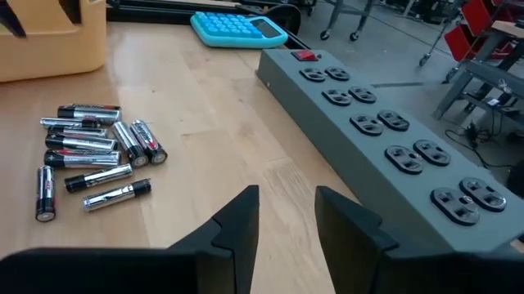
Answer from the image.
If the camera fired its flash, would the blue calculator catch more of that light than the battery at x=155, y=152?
No.

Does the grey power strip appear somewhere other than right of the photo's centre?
No.

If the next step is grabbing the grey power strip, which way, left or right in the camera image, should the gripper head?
Right.

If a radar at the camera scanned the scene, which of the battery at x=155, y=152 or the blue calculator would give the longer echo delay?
The blue calculator.

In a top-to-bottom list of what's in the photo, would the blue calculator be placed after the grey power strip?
No.

